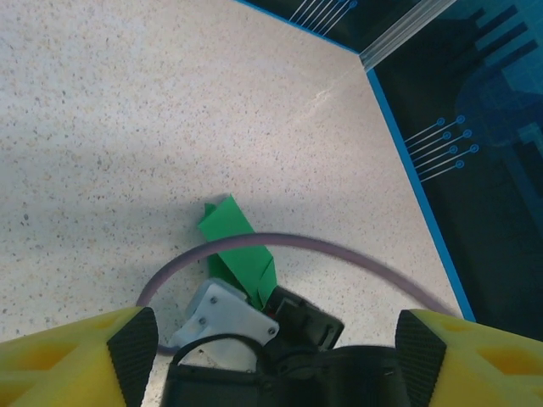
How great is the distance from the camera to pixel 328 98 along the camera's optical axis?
671 mm

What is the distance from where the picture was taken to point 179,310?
332 mm

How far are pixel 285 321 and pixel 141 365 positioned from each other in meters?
0.201

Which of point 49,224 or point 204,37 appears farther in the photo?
point 204,37

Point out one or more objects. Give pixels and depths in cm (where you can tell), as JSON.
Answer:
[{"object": "purple cable", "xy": [339, 251]}, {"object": "paper plane", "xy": [249, 264], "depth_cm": 38.6}]

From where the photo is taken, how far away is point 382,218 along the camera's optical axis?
24.60 inches

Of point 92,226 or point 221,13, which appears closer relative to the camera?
point 92,226

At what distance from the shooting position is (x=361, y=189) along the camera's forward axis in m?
0.619

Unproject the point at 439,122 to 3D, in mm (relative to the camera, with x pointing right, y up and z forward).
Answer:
(398, 190, 774)

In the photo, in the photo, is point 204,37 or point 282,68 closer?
point 204,37

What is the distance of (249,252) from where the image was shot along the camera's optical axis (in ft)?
1.288

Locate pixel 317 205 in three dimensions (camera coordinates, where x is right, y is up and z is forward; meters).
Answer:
(0.073, -0.004, 0.525)

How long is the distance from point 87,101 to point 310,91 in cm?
40.7

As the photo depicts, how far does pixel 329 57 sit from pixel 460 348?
30.48 inches

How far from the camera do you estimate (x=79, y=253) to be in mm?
297

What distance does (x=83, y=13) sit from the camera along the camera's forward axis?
396 millimetres

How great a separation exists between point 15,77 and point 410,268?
64.2 centimetres

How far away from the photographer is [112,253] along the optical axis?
314 mm
